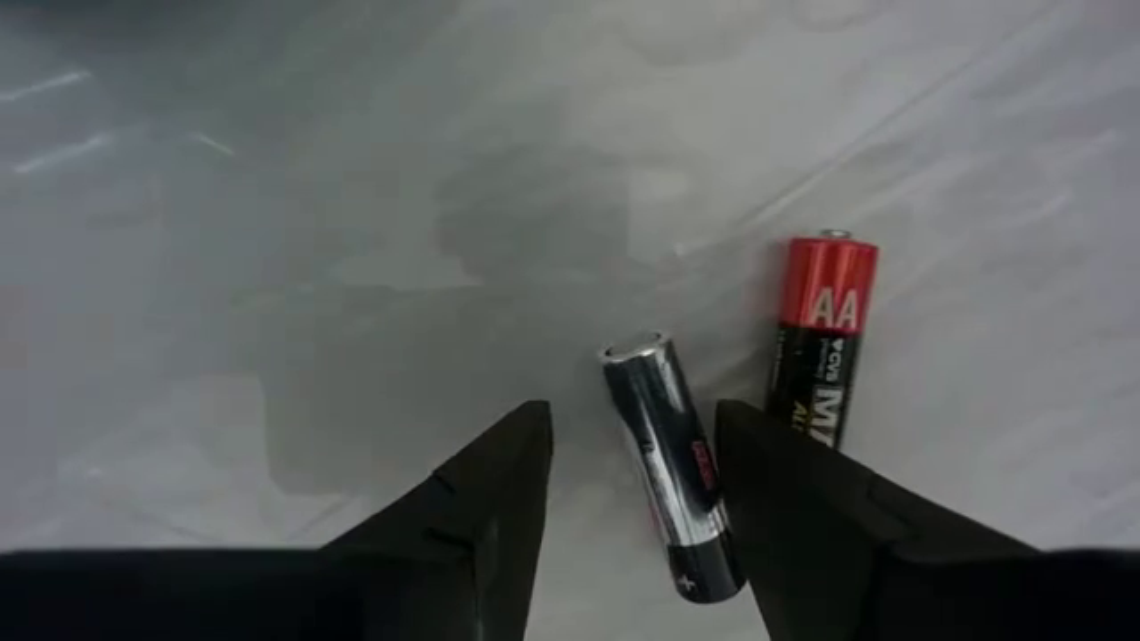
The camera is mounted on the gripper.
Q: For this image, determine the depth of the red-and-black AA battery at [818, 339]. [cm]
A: ~9.9 cm
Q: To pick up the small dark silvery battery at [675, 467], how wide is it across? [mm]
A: ~13 mm
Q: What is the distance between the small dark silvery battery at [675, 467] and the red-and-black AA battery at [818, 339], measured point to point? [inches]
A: ~1.3 in
